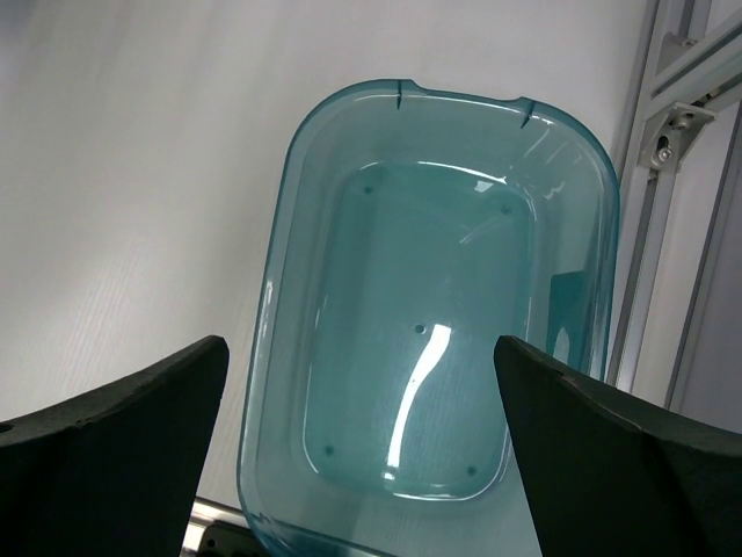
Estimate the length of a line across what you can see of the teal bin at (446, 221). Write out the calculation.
Real span ≈ 25.4 cm
Edge pixels: (260, 307), (605, 351)
Span in pixels = sqrt((605 - 260)^2 + (351 - 307)^2) = 348 px
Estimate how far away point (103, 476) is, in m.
0.080
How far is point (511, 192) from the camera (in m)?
0.417
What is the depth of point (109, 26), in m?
0.423
